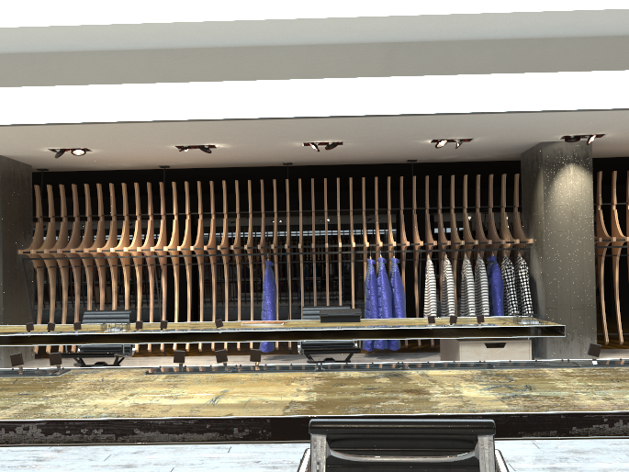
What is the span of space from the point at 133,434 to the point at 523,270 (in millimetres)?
8649

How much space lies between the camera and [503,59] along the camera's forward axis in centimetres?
557

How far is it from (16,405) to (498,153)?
9.39 metres

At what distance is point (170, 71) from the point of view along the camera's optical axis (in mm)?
5603

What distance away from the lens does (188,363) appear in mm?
10703

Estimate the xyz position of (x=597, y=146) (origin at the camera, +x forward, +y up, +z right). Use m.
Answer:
(11.01, 1.20, 3.79)

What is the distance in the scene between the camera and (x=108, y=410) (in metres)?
2.94

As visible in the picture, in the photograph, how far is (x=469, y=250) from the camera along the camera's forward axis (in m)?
11.1

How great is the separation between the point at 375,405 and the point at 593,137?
8.06m

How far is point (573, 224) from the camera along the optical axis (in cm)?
1041

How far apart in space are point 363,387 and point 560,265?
759 centimetres

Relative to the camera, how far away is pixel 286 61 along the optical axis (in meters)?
5.60

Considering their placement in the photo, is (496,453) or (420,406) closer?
(496,453)

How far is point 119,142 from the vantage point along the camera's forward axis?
9748 mm

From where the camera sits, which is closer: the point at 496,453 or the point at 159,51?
the point at 496,453

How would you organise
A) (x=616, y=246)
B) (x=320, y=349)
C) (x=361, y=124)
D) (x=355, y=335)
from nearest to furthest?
(x=355, y=335)
(x=320, y=349)
(x=361, y=124)
(x=616, y=246)

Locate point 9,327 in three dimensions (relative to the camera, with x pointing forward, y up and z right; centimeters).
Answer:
(736, -83, -278)

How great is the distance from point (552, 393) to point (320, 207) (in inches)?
596

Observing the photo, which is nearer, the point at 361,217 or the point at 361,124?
the point at 361,124

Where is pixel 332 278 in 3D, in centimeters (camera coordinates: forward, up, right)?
(1855, -97, 42)

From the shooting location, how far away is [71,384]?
3.65m

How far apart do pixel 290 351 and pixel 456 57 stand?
6843 millimetres

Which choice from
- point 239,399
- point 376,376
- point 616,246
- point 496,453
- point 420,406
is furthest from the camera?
point 616,246
